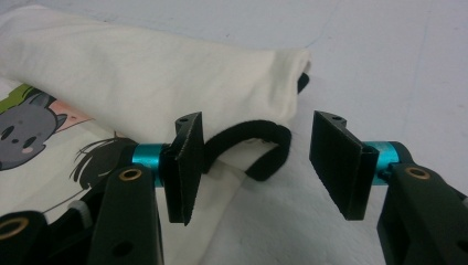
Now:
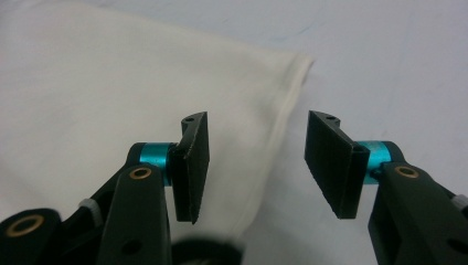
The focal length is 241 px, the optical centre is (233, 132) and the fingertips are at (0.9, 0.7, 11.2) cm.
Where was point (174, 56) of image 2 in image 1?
[172, 64]
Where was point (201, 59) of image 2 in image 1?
[199, 66]
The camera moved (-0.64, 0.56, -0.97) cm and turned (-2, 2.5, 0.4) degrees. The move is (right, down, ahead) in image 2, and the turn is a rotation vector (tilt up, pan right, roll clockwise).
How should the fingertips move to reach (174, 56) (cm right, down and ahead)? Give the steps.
In image 1: (172, 64)
Lens distortion: small, but the parallax is too slight for a reliable depth
Estimated depth ≈ 20.0 cm
Right of the camera = (x - centre x) × depth / focal length = (174 - 233) × 20.0 / 241 = -4.9 cm
Down from the camera = (y - centre y) × depth / focal length = (56 - 132) × 20.0 / 241 = -6.3 cm
From the fingertips = (right, down, depth) - fingertips = (-4.9, -6.3, 20.0) - (0.9, 0.7, 11.2) = (-5.8, -7.0, 8.8) cm
Would closing now pinch that exact spot? no
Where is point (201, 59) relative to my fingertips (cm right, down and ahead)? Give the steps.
In image 1: (199, 66)
Lens distortion: small, but the parallax is too slight for a reliable depth
Estimated depth ≈ 19.4 cm
Right of the camera = (x - centre x) × depth / focal length = (201 - 233) × 19.4 / 241 = -2.6 cm
Down from the camera = (y - centre y) × depth / focal length = (59 - 132) × 19.4 / 241 = -5.9 cm
From the fingertips = (right, down, depth) - fingertips = (-2.6, -5.9, 19.4) - (0.9, 0.7, 11.2) = (-3.5, -6.6, 8.2) cm
Would closing now pinch that exact spot? no
